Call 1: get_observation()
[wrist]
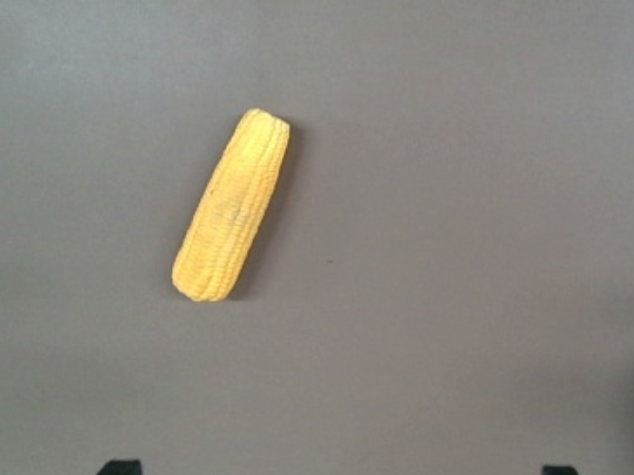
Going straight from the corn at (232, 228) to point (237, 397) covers 16 centimetres.
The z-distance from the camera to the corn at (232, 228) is 52 centimetres.
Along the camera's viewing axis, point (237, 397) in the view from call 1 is 58 centimetres out.
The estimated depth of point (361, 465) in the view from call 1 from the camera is 58 centimetres.
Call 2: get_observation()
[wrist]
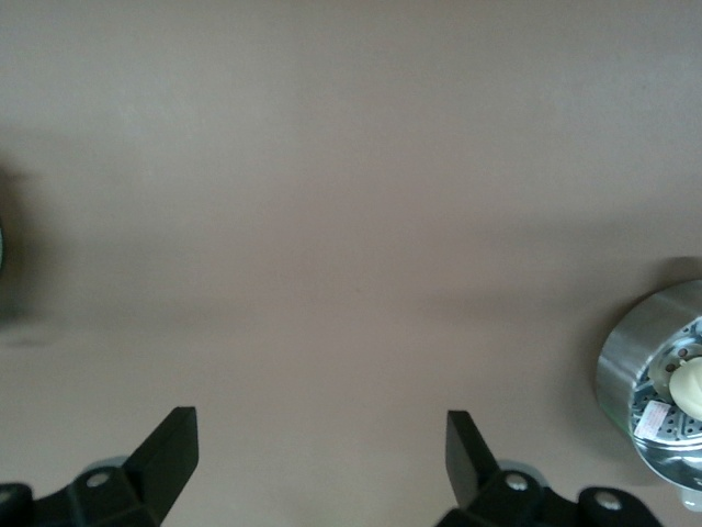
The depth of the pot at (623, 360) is 48 centimetres.
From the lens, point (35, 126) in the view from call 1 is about 57 centimetres away.
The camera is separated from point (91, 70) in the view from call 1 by 56 centimetres.
